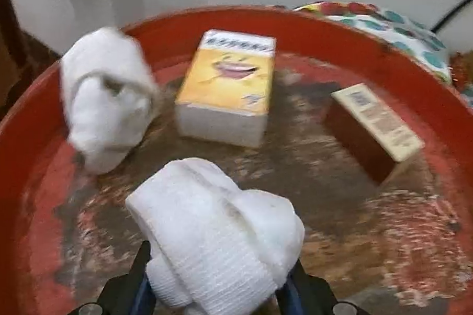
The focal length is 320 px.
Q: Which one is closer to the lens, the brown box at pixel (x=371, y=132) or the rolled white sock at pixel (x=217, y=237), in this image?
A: Between the brown box at pixel (x=371, y=132) and the rolled white sock at pixel (x=217, y=237), the lens is nearest to the rolled white sock.
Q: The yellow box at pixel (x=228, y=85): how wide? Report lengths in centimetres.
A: In reality, the yellow box at pixel (x=228, y=85) is 5.4 cm wide.
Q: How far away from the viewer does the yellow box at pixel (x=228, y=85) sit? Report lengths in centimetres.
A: The yellow box at pixel (x=228, y=85) lies at roughly 19.0 cm from the camera.
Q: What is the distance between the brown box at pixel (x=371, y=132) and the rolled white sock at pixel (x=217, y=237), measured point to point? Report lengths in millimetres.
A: The distance from the brown box at pixel (x=371, y=132) to the rolled white sock at pixel (x=217, y=237) is 129 mm.
